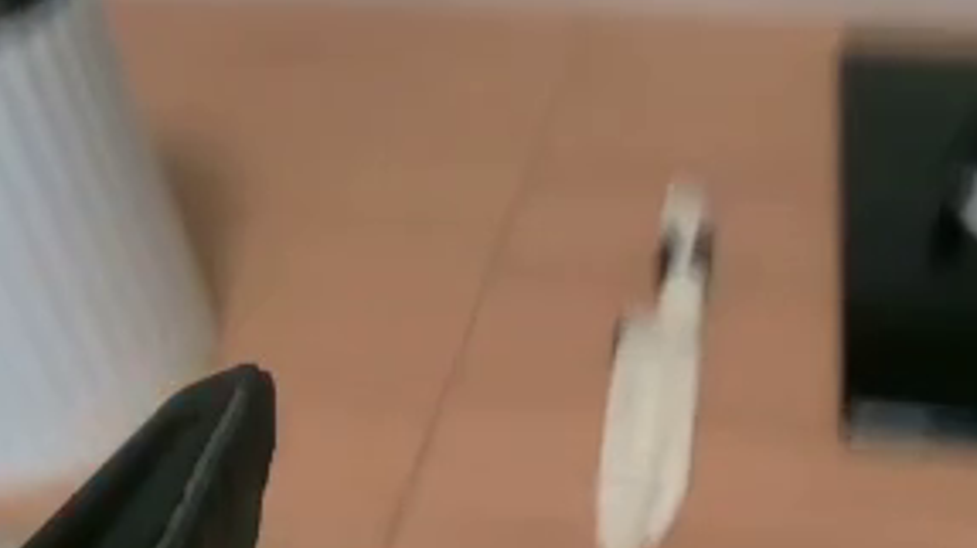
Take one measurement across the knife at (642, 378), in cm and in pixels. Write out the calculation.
Actual span ≈ 3.9 cm
Endpoints: (613, 375), (694, 384)
Span in the image = √((694 - 613)² + (384 - 375)²) = 81 px
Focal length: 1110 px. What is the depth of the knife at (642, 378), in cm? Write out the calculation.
Depth = focal length · actual span / span in the image = 1110 · 3.9 / 81 = 53.4 cm
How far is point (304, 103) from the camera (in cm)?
73.5
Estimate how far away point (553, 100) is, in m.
0.740
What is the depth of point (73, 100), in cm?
44.2
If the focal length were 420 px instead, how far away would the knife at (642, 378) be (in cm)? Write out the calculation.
Depth = focal length · actual span / span in the image = 420 · 3.9 / 81 = 20.2 cm
